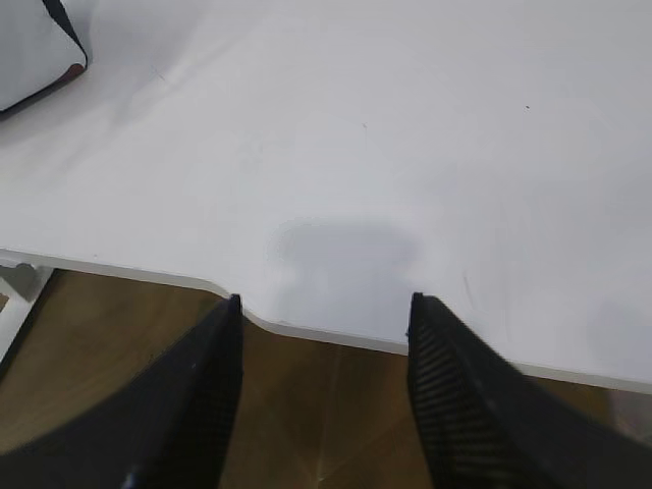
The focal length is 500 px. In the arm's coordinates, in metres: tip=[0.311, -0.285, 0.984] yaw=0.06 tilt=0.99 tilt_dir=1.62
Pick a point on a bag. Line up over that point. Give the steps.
Bag: pixel (42, 51)
Where the gripper would land: (314, 456)
Error right in the picture ~ -0.236 m
Error up in the picture ~ 0.327 m
Picture right, in the arm's axes = (cos(yaw), sin(yaw)) = (cos(0.06), sin(0.06)) = (0.998, 0.060)
Picture up, in the arm's axes = (-sin(yaw), cos(yaw)) = (-0.060, 0.998)
Move = error right * picture right + error up * picture up = -0.236 * (0.998, 0.060) + 0.327 * (-0.060, 0.998) = (-0.255, 0.312) m
Target = tip + move = (0.311, -0.285) + (-0.255, 0.312) = (0.056, 0.027) m
Distance to move = sqrt((-0.255)**2 + 0.312**2) = 0.403 m
Lined up already (within 0.02 m)? 0.403 >= 0.02, so no
